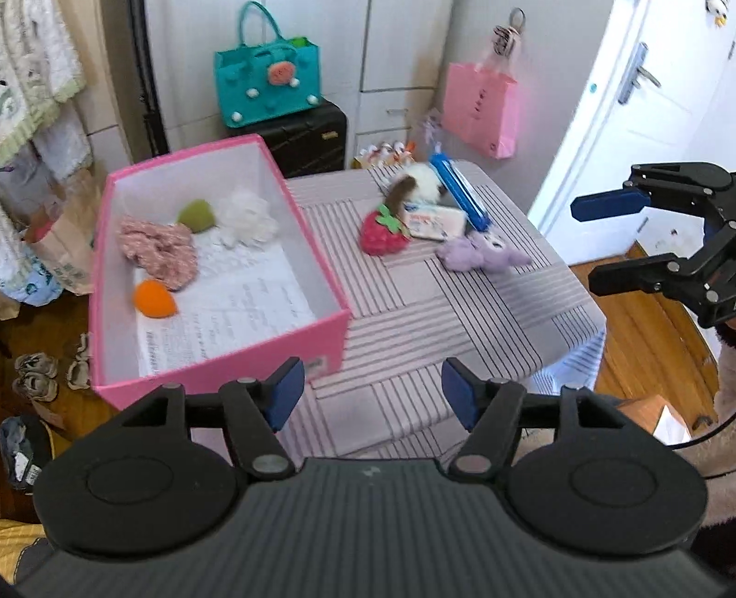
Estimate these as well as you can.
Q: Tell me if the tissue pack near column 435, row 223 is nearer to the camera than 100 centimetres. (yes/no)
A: Yes
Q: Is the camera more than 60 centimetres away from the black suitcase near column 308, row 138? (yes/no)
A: Yes
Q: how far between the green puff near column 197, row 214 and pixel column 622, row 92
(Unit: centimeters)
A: About 109 centimetres
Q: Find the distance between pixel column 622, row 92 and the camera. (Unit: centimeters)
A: About 65 centimetres
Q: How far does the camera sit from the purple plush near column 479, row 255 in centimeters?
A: About 41 centimetres
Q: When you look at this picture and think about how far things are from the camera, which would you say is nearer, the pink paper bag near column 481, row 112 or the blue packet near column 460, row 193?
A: The blue packet
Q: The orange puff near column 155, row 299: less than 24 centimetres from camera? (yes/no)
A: No
